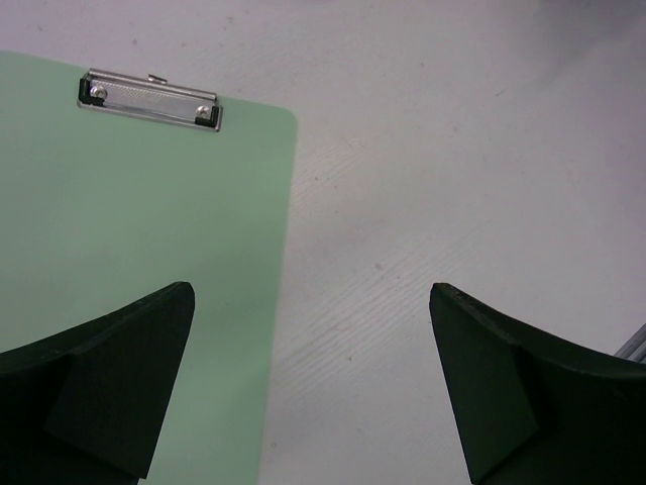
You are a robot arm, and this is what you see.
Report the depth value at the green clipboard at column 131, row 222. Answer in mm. 286 mm
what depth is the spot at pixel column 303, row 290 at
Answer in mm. 314 mm
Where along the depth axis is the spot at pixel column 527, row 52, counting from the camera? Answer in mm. 383 mm
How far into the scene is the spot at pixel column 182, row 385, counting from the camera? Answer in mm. 287 mm
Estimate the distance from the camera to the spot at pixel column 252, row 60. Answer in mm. 317 mm
